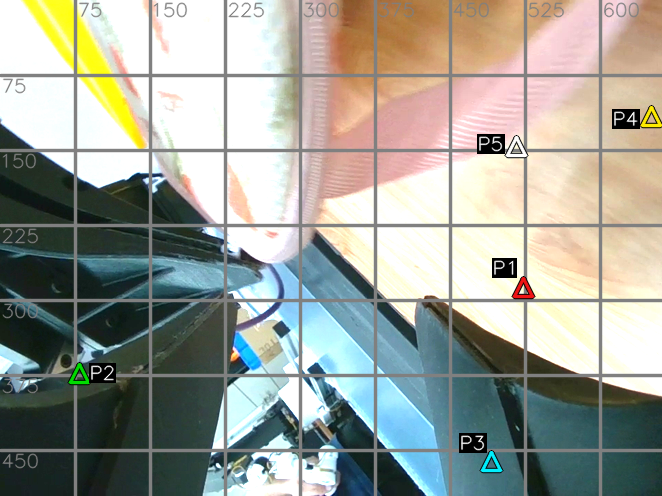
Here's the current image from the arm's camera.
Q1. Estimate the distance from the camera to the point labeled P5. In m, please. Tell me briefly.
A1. Approximately 0.128 m.

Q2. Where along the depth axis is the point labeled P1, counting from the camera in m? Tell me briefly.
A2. 0.169 m, roughly.

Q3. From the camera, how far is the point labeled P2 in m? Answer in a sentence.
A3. Its depth is about 0.079 m.

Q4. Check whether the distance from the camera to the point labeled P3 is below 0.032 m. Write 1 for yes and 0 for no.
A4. 0

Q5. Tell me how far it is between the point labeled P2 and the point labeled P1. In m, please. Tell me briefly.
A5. Estimated: 0.149 m.

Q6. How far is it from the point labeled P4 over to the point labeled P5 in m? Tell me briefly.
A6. About 0.038 m, straight-line.

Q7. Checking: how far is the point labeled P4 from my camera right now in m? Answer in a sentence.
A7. The camera is 0.093 m from the point labeled P4.

